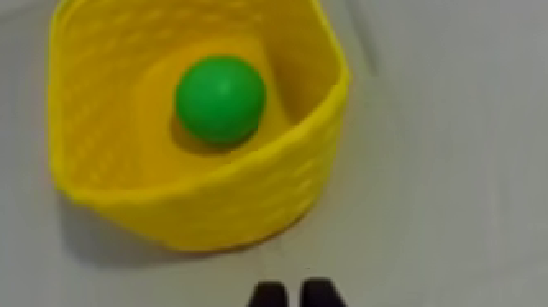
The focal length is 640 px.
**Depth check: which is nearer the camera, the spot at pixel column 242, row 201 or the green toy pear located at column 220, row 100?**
spot at pixel column 242, row 201

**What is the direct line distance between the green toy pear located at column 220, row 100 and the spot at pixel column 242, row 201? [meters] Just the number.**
0.102

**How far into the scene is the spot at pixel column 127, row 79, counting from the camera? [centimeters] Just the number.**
52.7

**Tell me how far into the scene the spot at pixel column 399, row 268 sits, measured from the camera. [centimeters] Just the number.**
42.0

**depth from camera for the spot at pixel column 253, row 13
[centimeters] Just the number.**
52.8

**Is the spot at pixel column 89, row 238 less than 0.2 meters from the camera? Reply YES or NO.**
NO.

